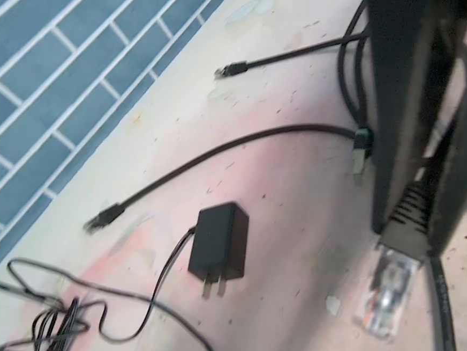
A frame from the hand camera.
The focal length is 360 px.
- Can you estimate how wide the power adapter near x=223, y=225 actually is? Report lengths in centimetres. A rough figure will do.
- 4cm
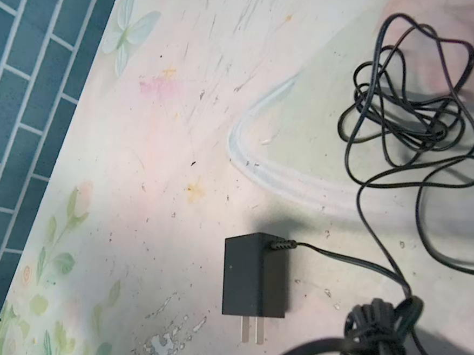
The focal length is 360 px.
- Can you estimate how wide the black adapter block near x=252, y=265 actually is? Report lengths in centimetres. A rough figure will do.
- 4cm
